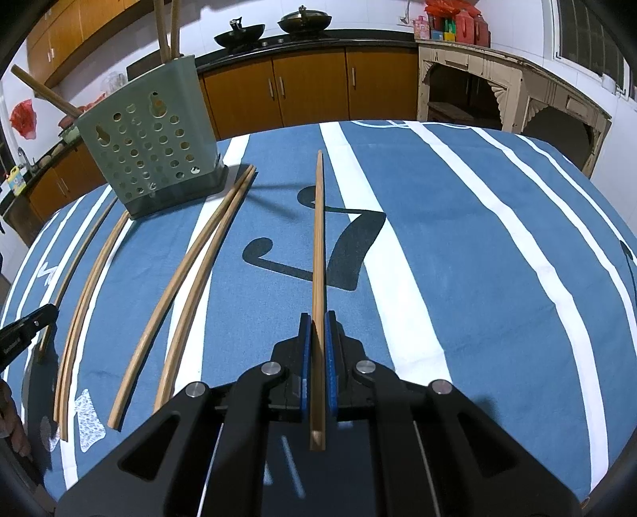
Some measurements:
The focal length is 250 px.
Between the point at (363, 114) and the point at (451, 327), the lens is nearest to the point at (451, 327).
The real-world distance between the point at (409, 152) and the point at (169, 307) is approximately 28.0 centimetres.
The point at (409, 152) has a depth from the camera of 25.0 centimetres.
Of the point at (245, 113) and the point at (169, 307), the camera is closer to the point at (169, 307).
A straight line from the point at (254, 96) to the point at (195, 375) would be 134.7 centimetres long.
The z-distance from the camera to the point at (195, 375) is 11.4 centimetres.
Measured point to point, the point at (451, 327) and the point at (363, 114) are 138.8 centimetres apart.
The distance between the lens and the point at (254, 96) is 106.0 centimetres.
